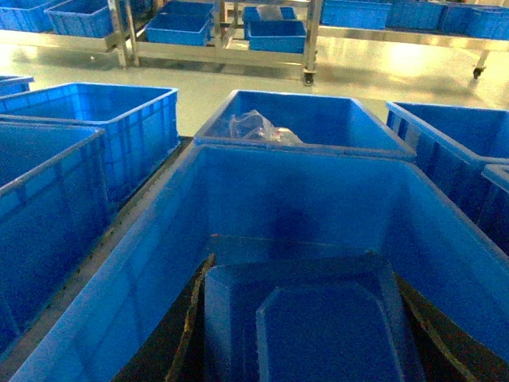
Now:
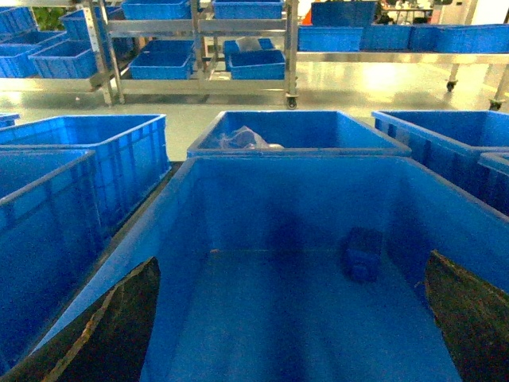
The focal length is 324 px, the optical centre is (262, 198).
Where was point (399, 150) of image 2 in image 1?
[404, 154]
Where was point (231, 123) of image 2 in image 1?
[243, 104]
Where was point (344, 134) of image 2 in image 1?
[354, 126]
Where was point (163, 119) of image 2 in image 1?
[175, 94]
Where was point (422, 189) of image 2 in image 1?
[419, 199]
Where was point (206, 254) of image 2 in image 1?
[206, 238]
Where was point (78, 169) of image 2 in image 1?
[87, 148]
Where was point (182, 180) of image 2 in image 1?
[186, 171]
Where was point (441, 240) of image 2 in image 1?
[430, 253]
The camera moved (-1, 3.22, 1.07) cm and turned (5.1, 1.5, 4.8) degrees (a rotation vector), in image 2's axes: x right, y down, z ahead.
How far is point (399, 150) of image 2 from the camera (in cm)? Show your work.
In image 1: (404, 154)
Lens distortion: small
With the camera's turn undone = (404, 154) rotated by (-5.1, -1.5, -4.8) degrees = (390, 172)
Disparity in y = 172 − 150 = 22 px
Pixels from centre = 172 − 198 = -26 px
Depth = (focal length × move down − pixels from centre × move ahead) / disparity = (324 × 3.22 − (-26) × 1.07) / 22 = (1043.28 − (-27.82)) / 22 = 1071.1 / 22 = 48.7 cm
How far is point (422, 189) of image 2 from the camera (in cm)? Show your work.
In image 1: (419, 199)
Lens distortion: small
With the camera's turn undone = (419, 199) rotated by (-5.1, -1.5, -4.8) degrees = (410, 215)
Disparity in y = 215 − 189 = 26 px
Pixels from centre = 215 − 198 = 17 px
Depth = (focal length × move down − pixels from centre × move ahead) / disparity = (324 × 3.22 − 17 × 1.07) / 26 = (1043.28 − 18.19) / 26 = 1025.09 / 26 = 39.4 cm
